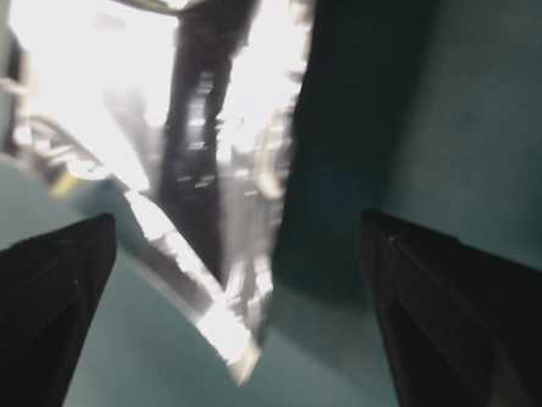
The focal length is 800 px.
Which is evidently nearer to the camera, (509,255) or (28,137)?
(509,255)

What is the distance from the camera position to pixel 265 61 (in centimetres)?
20.6

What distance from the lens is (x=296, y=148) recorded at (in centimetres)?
21.1

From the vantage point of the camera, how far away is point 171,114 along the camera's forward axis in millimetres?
241

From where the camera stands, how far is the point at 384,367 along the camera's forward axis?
198 millimetres

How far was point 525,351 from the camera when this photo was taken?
85mm

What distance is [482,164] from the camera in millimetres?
170

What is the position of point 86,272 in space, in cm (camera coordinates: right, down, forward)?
(-3.6, 1.3, 15.3)

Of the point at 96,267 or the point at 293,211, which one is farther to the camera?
the point at 293,211

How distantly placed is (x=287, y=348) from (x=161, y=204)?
0.07m

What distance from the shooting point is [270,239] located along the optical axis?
21.6 cm

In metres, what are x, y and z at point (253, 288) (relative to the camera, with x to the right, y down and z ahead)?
(-0.005, 0.024, 0.225)

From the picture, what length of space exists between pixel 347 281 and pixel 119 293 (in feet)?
0.37

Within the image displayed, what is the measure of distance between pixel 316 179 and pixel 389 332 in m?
0.08

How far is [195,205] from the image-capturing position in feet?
0.79

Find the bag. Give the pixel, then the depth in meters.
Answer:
(155, 106), 0.247 meters

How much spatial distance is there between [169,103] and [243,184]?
0.129 ft

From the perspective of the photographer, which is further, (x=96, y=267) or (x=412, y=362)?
(x=96, y=267)
